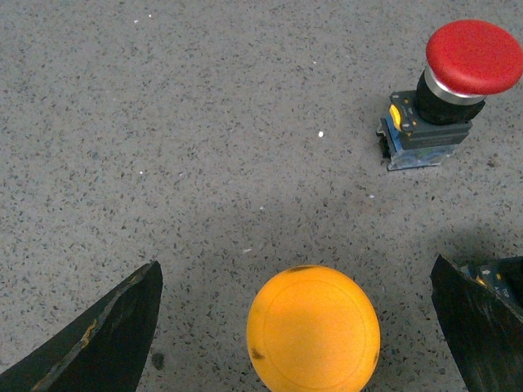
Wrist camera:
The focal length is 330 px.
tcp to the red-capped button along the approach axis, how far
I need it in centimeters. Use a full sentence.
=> Along where the gripper points, the separation between its tips and the red-capped button is 6.8 cm.
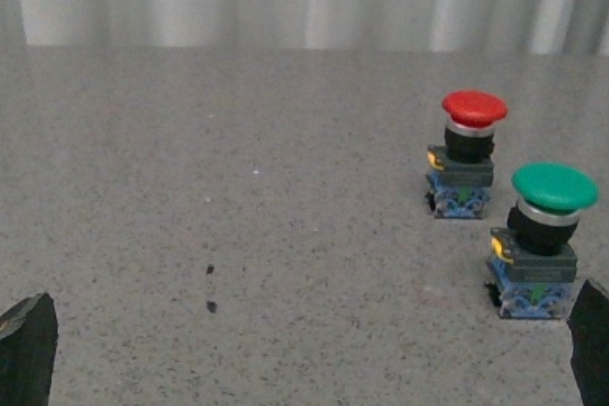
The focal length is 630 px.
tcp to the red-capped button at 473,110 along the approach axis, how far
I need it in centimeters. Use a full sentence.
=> Along where the gripper points, the separation between its tips and the red-capped button at 473,110 is 26.5 cm.
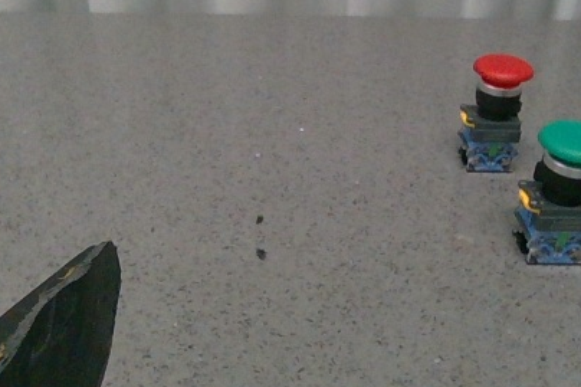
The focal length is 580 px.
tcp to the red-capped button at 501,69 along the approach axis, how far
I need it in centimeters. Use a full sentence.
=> Along where the gripper points, the separation between its tips and the red-capped button at 501,69 is 26.8 cm.
